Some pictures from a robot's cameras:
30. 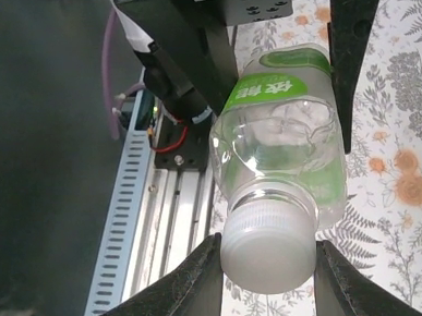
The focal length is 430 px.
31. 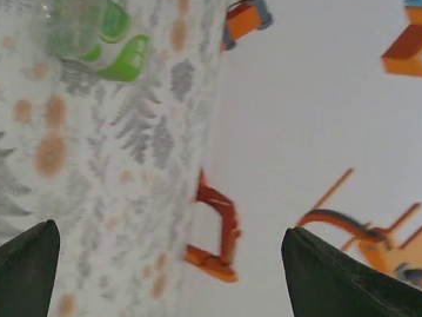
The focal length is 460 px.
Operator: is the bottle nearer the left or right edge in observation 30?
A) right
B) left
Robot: A
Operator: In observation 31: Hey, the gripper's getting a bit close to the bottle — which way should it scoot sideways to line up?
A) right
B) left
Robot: B
